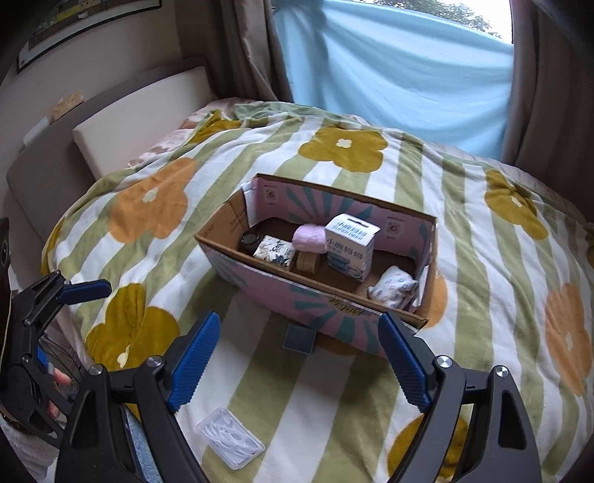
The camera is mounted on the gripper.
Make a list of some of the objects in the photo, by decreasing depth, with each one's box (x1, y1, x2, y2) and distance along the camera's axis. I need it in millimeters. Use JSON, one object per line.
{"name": "white pillow", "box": [73, 67, 216, 179], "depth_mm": 563}
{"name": "small dark round jar", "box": [239, 229, 262, 256], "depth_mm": 386}
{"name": "white product box", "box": [253, 235, 296, 269], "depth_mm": 366}
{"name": "brown tape roll", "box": [296, 252, 320, 273], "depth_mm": 346}
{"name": "pink cloth bundle", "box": [292, 224, 327, 254], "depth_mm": 336}
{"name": "white product box", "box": [325, 213, 380, 282], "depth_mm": 289}
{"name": "pink cardboard box", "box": [196, 174, 437, 356], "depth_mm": 239}
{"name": "clear plastic case", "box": [196, 407, 265, 470], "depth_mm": 206}

